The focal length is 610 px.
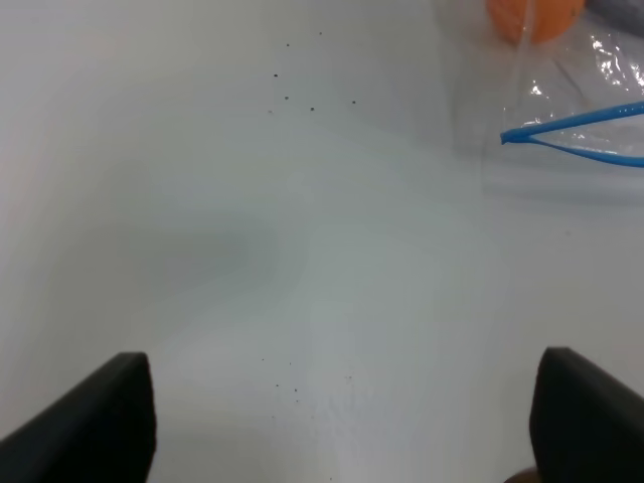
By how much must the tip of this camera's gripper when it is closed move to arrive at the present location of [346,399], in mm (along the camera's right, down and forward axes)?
(7, 56, 216)

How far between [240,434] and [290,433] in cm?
2.6

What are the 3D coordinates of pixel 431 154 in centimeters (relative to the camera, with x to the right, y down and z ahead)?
(7.7, -6.8, 45.6)

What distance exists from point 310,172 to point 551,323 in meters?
0.19

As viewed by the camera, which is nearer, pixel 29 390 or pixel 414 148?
pixel 29 390

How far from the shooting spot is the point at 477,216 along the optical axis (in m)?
0.42

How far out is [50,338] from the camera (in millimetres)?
360

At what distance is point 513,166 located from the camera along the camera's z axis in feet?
1.47

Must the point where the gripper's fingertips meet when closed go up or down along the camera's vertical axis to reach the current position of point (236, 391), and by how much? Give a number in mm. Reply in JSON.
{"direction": "down", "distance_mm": 52}

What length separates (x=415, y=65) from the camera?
516 mm

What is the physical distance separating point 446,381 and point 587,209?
0.17 metres

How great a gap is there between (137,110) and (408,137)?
0.21 metres

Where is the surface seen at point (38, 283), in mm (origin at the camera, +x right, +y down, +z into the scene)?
(-179, 24, 383)

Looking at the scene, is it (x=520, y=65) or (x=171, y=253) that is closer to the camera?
(x=171, y=253)

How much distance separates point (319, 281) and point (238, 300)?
0.05m

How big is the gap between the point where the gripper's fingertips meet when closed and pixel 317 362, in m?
0.23

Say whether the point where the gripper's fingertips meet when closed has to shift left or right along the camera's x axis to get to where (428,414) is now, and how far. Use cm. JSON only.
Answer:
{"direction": "right", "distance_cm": 5.2}

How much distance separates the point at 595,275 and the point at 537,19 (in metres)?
0.25

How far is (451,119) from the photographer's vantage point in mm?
479

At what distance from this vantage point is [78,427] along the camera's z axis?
92 mm

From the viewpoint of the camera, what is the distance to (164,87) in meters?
0.49

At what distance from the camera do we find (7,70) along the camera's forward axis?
1.628ft

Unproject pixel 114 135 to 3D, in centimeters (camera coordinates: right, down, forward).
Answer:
(-15.9, -8.2, 45.8)

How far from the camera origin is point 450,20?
0.55 metres

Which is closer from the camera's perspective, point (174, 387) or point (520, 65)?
point (174, 387)
